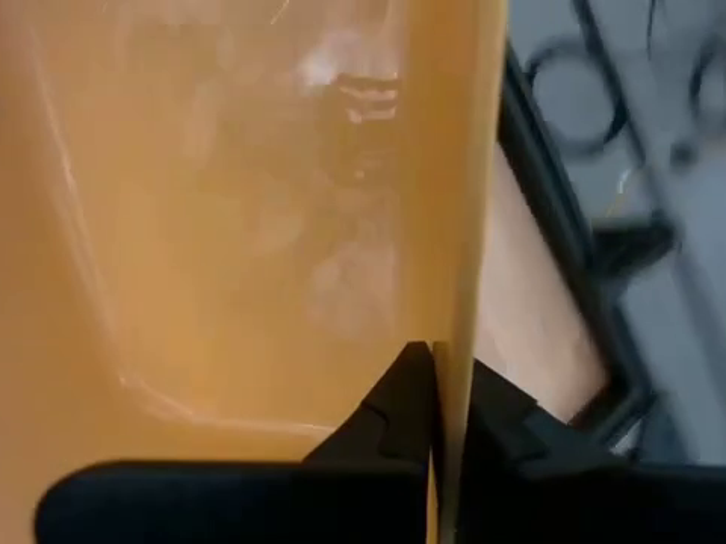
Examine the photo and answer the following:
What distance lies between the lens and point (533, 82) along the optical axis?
292mm

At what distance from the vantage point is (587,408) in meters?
0.301

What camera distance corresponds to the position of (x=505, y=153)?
0.278 meters

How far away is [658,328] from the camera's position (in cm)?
33.5

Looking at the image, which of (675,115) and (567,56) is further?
(675,115)

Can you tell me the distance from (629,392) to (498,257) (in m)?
0.126

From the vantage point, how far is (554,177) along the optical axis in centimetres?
27.4

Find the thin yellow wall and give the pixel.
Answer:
(460, 227)

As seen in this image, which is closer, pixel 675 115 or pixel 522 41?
pixel 522 41

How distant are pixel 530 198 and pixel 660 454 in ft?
0.656

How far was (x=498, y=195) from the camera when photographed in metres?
0.277

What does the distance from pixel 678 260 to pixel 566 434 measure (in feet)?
1.152

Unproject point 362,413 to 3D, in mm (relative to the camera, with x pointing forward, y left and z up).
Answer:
(71, 0, -21)

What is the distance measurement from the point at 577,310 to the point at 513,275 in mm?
54

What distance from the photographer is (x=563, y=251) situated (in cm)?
28.3

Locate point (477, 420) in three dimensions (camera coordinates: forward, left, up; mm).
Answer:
(71, -17, -22)

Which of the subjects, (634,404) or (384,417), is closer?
(384,417)

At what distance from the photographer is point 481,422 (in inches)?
2.72
